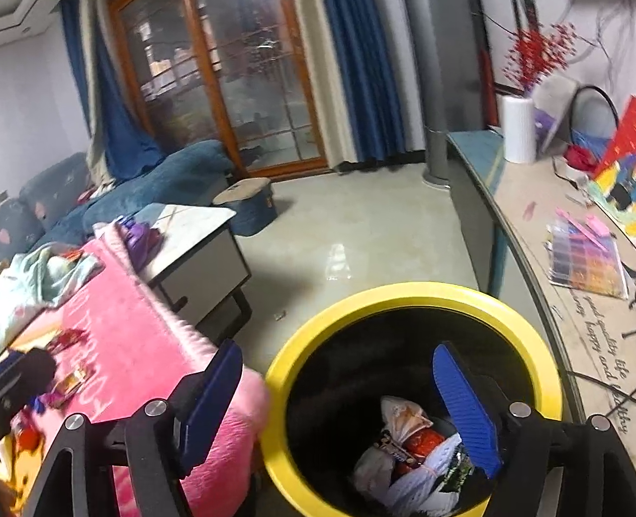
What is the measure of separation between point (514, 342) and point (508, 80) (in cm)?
152.9

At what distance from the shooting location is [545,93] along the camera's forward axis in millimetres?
701

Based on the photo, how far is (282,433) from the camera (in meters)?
0.241

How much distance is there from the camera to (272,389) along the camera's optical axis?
276mm

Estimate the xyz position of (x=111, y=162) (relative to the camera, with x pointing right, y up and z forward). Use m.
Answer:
(-1.725, 0.803, 2.052)

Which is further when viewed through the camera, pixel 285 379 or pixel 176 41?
pixel 176 41

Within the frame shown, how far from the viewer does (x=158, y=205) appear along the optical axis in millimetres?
1241

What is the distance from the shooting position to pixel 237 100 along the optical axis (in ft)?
7.371

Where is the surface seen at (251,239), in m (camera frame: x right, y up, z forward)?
(-0.368, 0.108, 1.686)

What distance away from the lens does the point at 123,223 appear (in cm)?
87.7

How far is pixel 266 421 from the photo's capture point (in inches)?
8.98

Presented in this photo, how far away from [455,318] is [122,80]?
122.09 inches

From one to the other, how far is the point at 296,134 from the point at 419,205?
126.7 cm

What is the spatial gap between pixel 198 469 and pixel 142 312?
232 millimetres

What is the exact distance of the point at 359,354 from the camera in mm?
362

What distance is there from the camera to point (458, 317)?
0.309 m

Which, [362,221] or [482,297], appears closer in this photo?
[482,297]

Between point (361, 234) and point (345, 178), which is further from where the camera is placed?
point (345, 178)

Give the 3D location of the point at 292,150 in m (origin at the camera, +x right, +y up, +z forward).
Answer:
(-0.214, 0.887, 2.431)

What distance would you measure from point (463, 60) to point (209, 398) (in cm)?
179.0

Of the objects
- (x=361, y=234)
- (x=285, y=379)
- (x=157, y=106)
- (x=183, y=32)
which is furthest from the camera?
(x=157, y=106)

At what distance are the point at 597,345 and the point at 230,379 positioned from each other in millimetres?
426

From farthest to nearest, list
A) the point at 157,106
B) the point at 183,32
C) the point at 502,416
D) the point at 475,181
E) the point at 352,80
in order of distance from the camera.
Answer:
the point at 157,106, the point at 183,32, the point at 352,80, the point at 475,181, the point at 502,416
